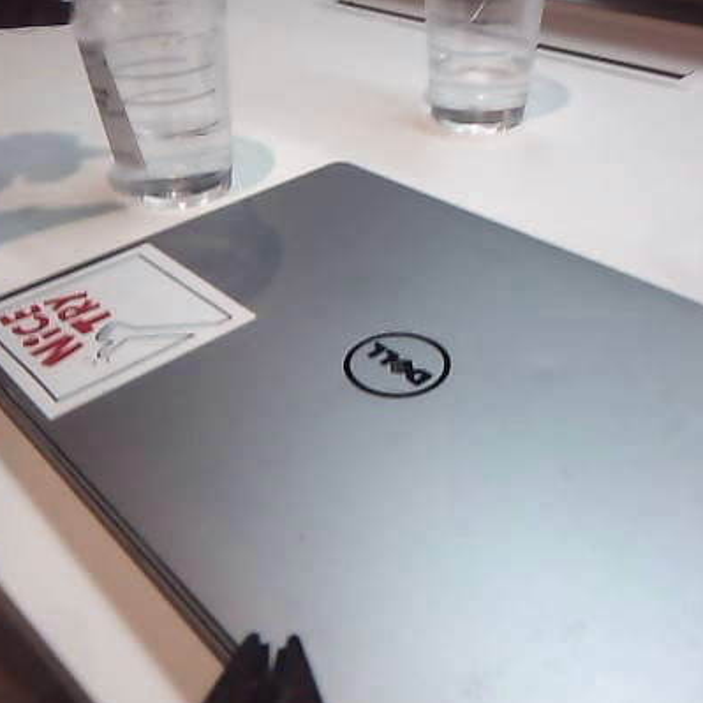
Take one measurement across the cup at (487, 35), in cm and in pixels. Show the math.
Real size ≈ 7.0 cm
Endpoints: (427, 35), (538, 35)
Apparent size = 538 - 427 = 111 px
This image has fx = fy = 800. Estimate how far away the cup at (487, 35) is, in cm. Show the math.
Distance = focal length * real size / apparent size = 800 * 7.0 / 111 = 50.5 cm
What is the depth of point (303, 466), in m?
0.257
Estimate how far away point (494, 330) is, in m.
0.311
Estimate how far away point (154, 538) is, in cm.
23.7
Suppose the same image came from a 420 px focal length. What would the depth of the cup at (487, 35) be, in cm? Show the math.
Distance = focal length * real size / apparent size = 420 * 7.0 / 111 = 26.5 cm
